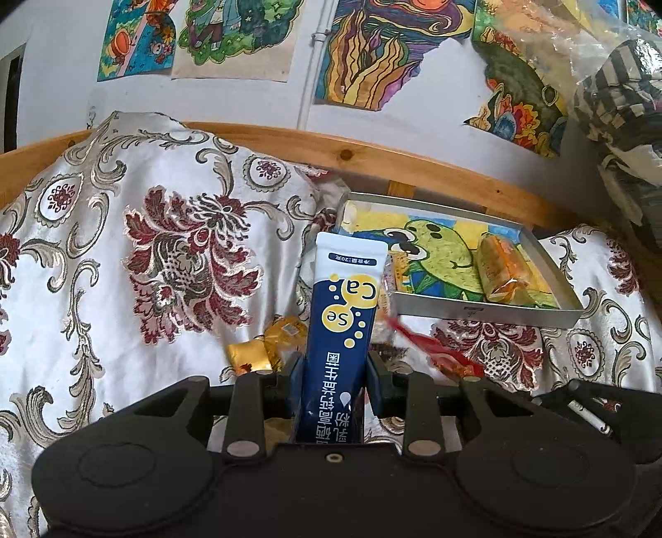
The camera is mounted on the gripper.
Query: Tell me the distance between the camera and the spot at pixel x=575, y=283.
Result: about 39.1 cm
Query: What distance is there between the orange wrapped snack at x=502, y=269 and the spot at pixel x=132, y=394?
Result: about 43.2 cm
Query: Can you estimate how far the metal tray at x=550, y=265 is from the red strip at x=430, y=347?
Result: about 29.2 cm
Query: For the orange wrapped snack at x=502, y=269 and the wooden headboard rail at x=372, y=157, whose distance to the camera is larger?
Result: the wooden headboard rail
